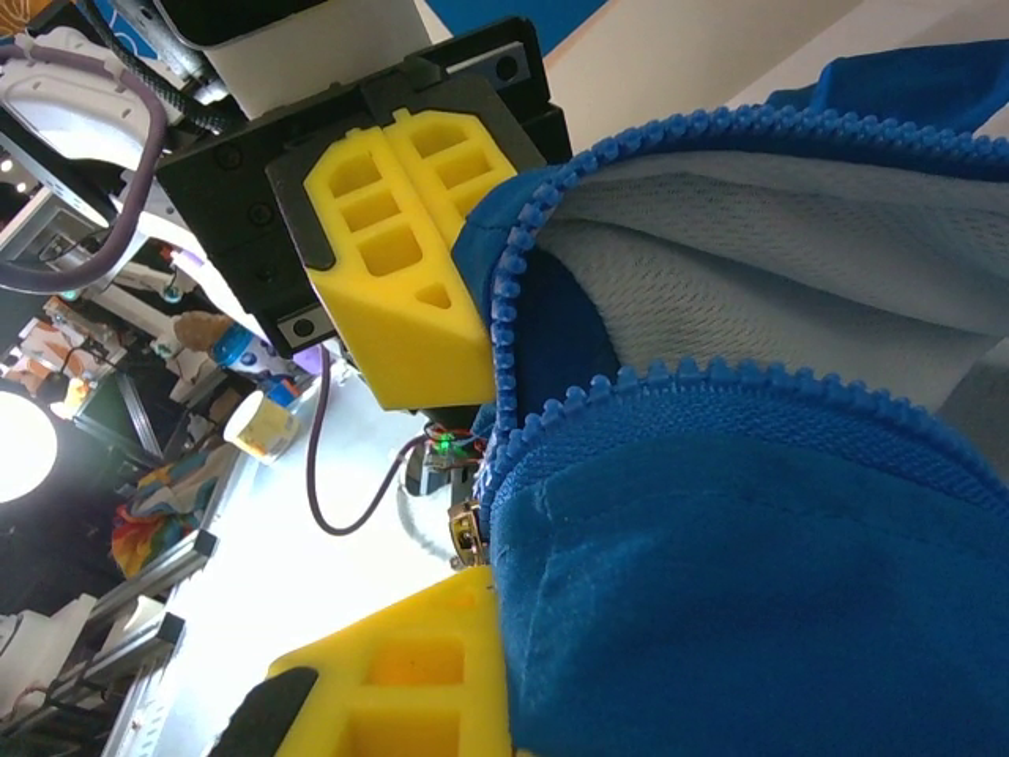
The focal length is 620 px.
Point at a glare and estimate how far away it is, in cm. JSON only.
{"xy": [26, 429], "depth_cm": 75.5}
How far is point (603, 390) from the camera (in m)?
0.073
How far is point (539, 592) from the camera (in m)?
0.064
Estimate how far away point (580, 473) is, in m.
0.068
